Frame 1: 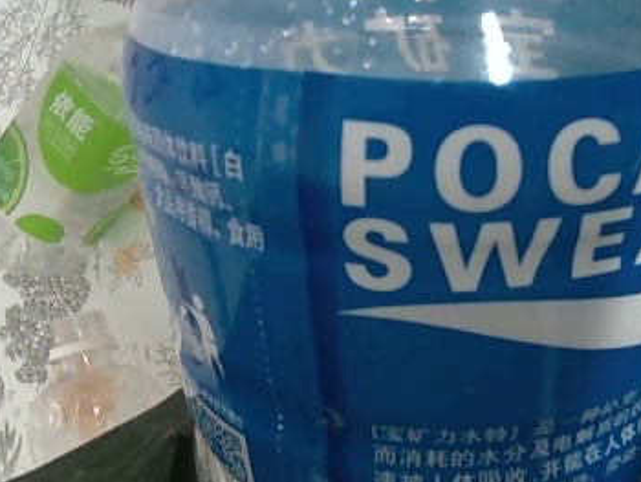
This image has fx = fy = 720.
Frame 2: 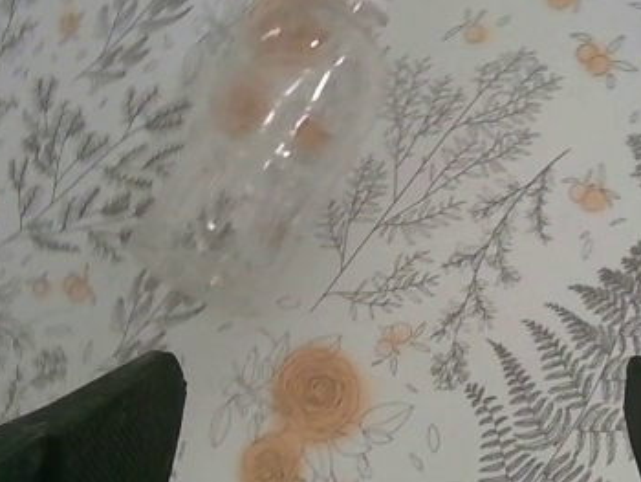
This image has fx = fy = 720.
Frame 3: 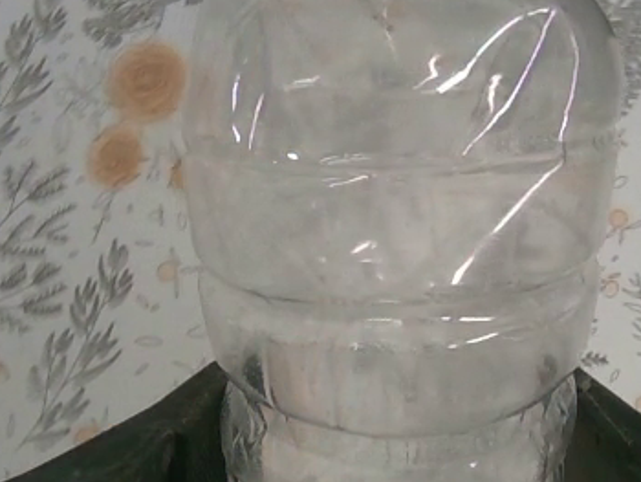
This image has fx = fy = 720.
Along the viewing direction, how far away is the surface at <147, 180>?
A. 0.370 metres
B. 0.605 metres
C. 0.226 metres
A
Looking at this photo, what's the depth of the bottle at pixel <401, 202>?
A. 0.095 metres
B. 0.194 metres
A
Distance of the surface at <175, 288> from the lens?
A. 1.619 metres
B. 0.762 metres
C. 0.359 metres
C
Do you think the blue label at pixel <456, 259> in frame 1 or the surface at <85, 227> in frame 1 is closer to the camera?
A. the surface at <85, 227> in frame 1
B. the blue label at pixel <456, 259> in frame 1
B
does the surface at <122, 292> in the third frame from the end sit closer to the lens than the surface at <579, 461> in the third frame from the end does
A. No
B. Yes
A
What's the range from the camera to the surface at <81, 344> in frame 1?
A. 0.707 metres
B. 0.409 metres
B
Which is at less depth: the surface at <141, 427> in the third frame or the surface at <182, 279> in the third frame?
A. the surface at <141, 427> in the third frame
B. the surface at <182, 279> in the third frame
A
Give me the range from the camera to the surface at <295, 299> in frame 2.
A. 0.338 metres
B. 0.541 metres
A
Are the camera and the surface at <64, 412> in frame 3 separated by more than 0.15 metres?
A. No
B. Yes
B
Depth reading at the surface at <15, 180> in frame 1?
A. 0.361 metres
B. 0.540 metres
A
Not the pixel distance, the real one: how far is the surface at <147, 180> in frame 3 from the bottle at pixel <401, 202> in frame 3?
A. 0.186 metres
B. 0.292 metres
B
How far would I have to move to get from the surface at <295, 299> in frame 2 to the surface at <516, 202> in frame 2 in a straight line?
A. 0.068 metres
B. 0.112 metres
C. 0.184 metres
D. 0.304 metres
B
